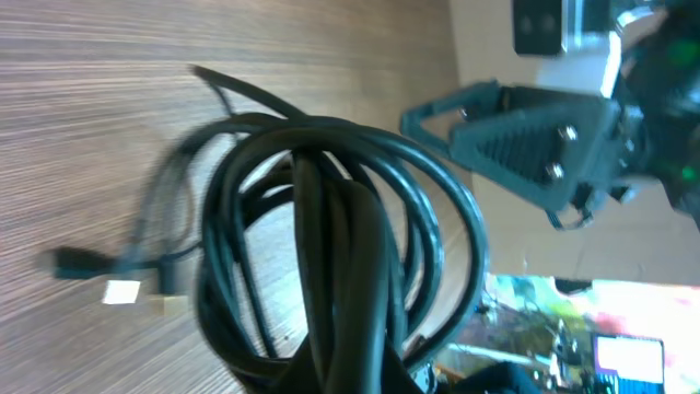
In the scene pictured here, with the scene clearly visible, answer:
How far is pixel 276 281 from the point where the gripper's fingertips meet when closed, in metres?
0.311

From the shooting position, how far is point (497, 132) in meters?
0.188

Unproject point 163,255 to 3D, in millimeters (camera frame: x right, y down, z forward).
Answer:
(-156, 48, 294)

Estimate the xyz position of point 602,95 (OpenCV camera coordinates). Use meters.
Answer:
(0.133, -0.054, 0.186)

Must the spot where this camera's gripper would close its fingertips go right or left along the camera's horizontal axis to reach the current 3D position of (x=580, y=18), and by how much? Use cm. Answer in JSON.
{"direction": "right", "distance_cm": 13.5}

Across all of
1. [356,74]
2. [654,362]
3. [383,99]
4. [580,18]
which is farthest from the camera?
[654,362]

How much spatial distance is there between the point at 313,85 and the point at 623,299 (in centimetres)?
253.4

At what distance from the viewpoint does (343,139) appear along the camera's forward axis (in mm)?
111

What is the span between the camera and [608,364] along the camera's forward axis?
81.60 inches

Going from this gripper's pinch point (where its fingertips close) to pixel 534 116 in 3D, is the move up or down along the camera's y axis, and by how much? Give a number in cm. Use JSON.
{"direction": "up", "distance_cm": 7.7}

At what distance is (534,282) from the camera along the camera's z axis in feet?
7.912

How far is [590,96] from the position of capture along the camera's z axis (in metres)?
0.186

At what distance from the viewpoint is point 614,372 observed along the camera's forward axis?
205.1cm

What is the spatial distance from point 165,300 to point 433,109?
261mm

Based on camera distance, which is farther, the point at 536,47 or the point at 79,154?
the point at 79,154

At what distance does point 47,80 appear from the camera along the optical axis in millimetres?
235

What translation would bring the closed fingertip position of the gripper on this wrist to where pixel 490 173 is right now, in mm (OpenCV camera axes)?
(78, -47, 101)

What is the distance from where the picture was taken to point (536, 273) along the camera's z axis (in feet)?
2.939

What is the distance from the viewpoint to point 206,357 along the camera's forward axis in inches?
12.61

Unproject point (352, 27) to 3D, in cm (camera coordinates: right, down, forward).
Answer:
(0.3, -24.8, 51.5)

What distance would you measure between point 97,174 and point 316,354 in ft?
0.871

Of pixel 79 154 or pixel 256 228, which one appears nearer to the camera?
pixel 79 154

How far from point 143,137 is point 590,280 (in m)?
0.943

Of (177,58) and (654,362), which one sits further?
(654,362)

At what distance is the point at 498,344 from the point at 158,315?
260.3cm

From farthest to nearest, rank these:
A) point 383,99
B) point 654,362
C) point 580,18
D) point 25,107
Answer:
point 654,362, point 383,99, point 25,107, point 580,18

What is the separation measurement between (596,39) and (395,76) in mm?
423
